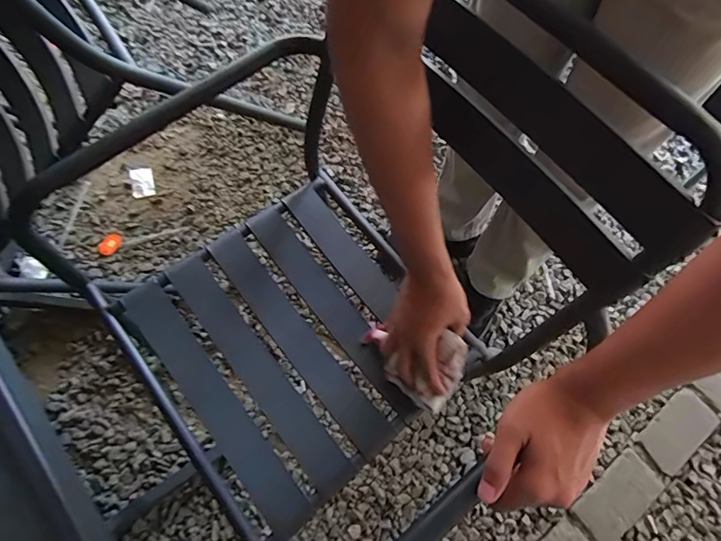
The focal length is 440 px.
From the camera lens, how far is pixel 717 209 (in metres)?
0.345

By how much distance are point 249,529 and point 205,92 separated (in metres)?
0.533

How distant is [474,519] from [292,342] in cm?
62.5

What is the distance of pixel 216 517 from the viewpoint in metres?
0.927

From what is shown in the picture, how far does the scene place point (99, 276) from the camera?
111.7cm

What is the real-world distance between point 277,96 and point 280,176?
271 mm

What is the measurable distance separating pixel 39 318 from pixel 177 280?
0.643m

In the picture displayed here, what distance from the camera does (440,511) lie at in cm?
38.6

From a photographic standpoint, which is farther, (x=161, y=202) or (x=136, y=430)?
(x=161, y=202)

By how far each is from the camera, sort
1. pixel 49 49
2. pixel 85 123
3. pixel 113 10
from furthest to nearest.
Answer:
pixel 113 10, pixel 85 123, pixel 49 49

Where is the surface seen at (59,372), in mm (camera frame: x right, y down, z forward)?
(-697, 236, 1022)

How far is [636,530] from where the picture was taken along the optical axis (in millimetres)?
965

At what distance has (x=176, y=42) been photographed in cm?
135.8

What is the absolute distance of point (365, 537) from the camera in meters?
0.928

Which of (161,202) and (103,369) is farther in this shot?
(161,202)

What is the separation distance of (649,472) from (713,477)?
0.522 feet

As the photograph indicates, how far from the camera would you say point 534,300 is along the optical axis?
1.158 m

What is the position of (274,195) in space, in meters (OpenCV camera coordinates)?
(-0.235, -0.204, 1.204)

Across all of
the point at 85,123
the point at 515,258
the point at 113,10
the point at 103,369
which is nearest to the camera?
the point at 85,123

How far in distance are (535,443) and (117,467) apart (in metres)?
0.918

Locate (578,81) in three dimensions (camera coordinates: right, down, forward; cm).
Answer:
(31.7, -27.5, 63.9)

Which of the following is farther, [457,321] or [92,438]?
[92,438]

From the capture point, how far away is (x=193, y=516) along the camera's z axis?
0.920 m
